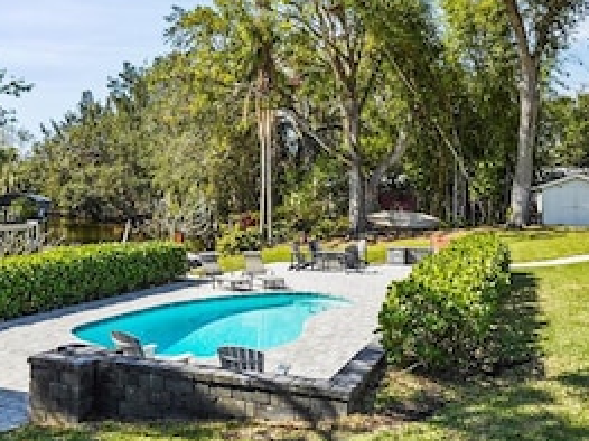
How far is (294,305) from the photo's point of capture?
52.3ft

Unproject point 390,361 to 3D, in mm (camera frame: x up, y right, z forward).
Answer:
(-1608, 1088, 8289)

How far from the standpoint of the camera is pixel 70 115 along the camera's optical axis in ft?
202

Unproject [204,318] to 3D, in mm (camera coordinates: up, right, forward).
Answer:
(-2044, -1884, 14868)

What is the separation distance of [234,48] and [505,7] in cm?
983

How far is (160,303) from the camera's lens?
591 inches

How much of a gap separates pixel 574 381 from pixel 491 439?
199cm

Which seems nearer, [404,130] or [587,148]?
[404,130]

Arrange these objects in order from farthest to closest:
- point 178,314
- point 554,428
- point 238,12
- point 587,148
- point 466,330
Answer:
point 587,148
point 238,12
point 178,314
point 466,330
point 554,428

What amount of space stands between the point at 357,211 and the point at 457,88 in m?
7.06

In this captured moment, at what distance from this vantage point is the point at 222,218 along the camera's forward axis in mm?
29631

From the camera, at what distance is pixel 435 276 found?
914 cm

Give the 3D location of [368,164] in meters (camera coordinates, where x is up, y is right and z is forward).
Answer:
(2.42, 3.13, 30.84)

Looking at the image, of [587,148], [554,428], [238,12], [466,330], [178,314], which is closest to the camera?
[554,428]

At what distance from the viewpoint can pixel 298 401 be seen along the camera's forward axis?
6.85m

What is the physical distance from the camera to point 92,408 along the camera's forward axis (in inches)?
295

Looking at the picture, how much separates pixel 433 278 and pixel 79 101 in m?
60.7

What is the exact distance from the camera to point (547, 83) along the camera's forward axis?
34269 millimetres

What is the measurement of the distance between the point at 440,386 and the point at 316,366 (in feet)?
7.56

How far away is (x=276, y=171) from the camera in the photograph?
31.7 meters

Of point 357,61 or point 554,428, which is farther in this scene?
point 357,61

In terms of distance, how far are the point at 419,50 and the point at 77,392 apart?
2320 cm

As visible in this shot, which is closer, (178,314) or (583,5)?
(178,314)
